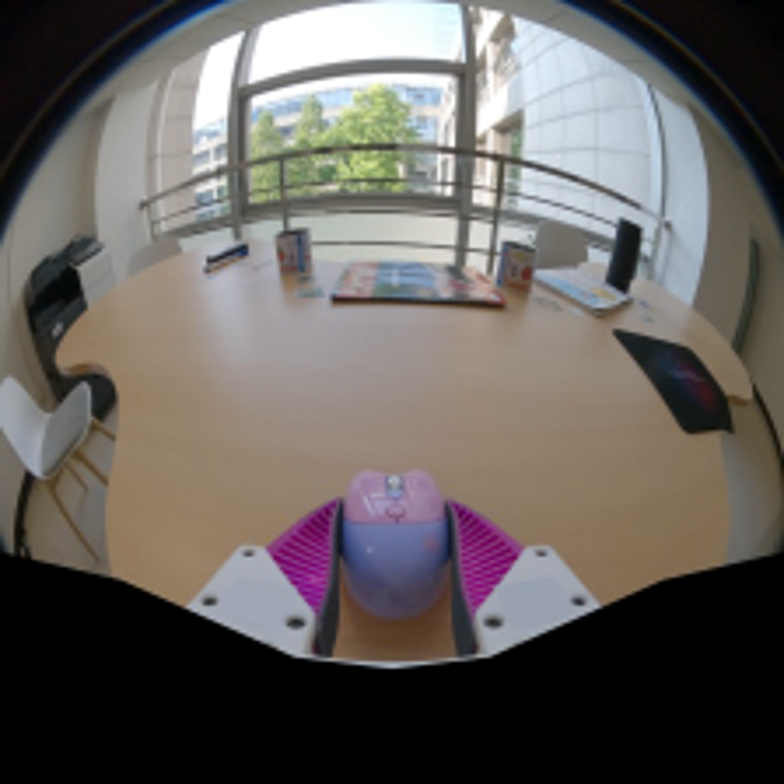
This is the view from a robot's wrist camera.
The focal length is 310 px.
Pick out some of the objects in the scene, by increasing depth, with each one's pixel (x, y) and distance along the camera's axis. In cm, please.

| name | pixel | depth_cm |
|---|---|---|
| colorful board game box | [383, 278] | 51.8 |
| white chair | [561, 243] | 118.4 |

